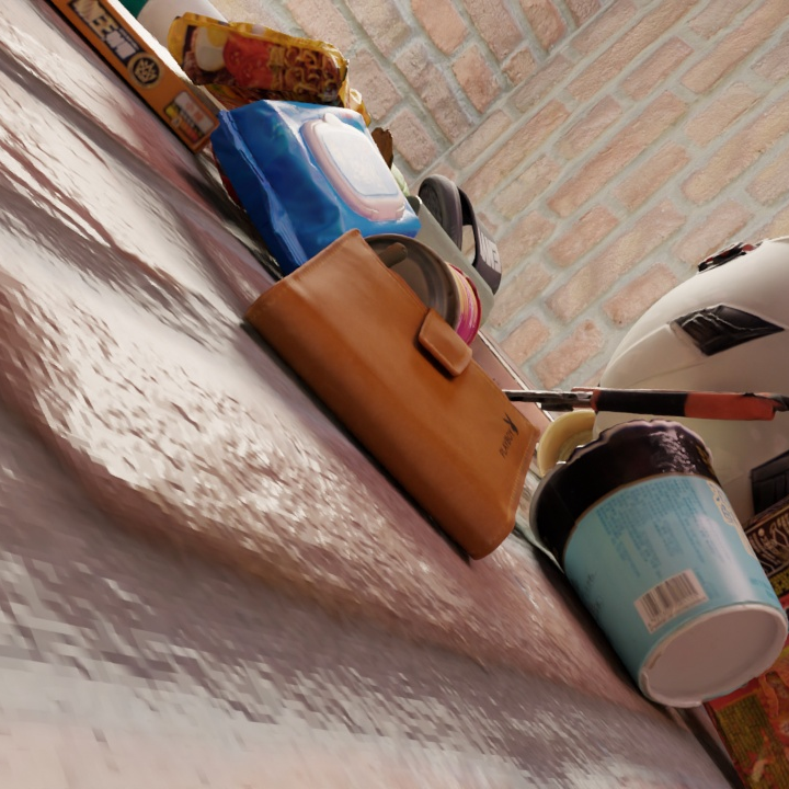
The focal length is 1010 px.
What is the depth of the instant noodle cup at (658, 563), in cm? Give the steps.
Endpoints: (591, 440), (740, 687)
Physical size ≈ 15.1 cm
Size in pixels = √((740 − 591)² + (687 − 440)²) = 288 px
Distance = focal length × physical size ÷ size in pixels = 1010 × 15.1 ÷ 288 = 53.0 cm
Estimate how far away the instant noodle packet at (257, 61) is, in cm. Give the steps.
Endpoints: (176, 60), (359, 93)
Physical size ≈ 11.7 cm
Size in pixels = √((359 − 176)² + (93 − 60)²) = 186 px
Distance = focal length × physical size ÷ size in pixels = 1010 × 11.7 ÷ 186 = 63.5 cm
